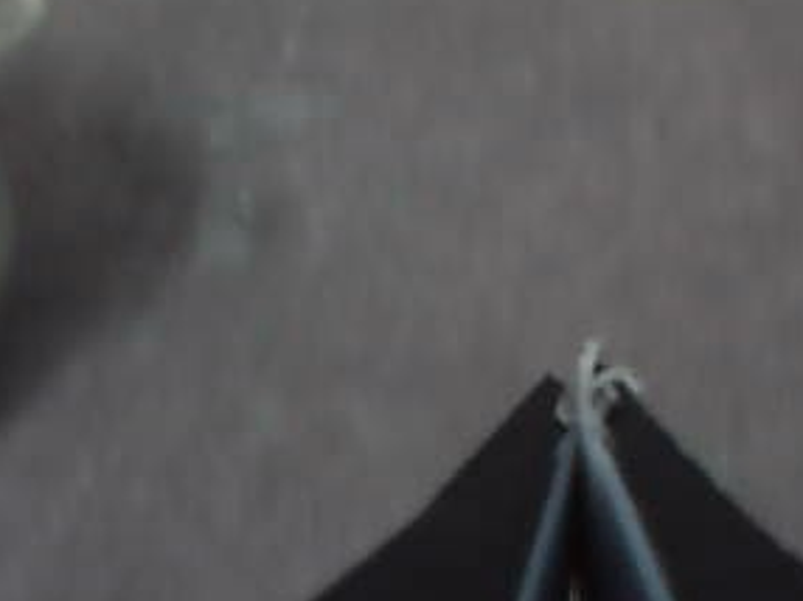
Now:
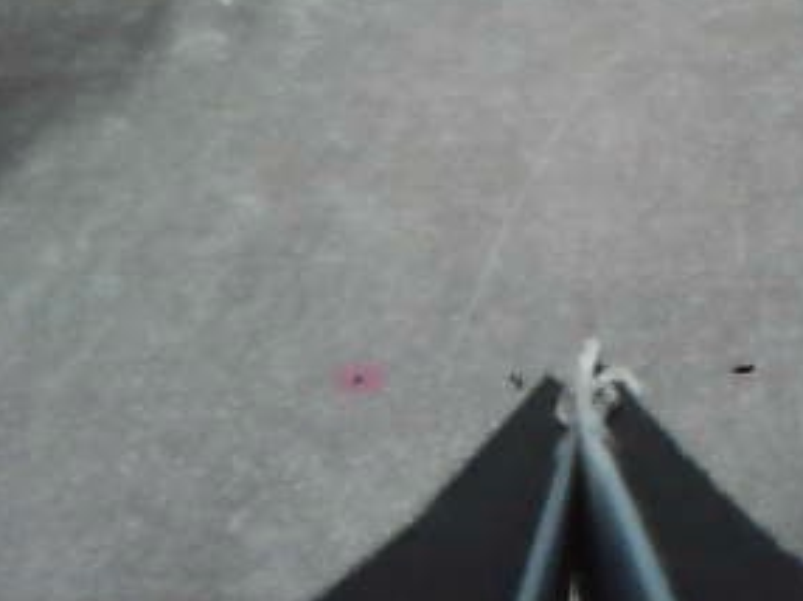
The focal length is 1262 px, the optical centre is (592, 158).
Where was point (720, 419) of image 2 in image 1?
out of view
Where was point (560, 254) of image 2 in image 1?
hidden
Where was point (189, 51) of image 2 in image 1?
[213, 258]
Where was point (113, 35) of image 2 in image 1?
[143, 240]
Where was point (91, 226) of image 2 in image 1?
[123, 435]
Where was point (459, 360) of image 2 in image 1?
hidden
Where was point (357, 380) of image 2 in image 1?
hidden
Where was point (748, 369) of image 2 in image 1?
hidden
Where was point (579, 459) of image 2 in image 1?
on the gripper
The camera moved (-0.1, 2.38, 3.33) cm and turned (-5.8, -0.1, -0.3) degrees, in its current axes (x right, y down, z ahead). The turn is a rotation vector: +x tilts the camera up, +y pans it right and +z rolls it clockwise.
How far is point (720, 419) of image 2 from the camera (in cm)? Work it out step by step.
Match in image 1: out of view, so can't triangulate
Depth by eye ≈ 27.8 cm
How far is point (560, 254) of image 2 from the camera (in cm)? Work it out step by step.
Match in image 1: hidden, so can't triangulate
Depth by eye ≈ 32.5 cm
